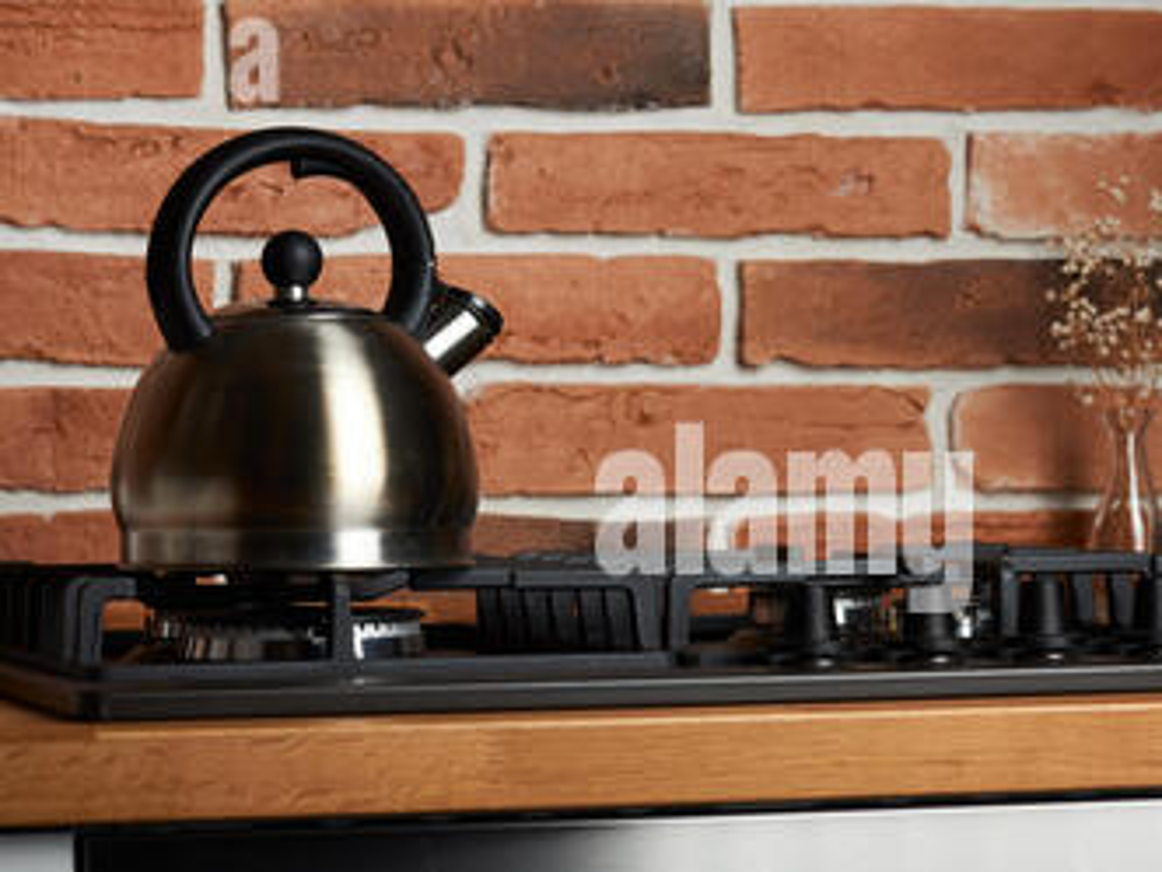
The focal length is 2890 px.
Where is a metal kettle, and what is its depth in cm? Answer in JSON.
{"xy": [299, 393], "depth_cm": 136.2}
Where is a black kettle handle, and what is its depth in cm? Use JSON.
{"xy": [302, 166], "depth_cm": 146.8}
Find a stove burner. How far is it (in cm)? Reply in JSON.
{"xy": [281, 635], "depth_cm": 138.1}
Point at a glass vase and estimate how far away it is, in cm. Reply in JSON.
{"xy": [1128, 485], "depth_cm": 179.1}
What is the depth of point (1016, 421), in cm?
187.2
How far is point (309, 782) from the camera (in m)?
1.254
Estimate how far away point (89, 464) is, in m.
1.775
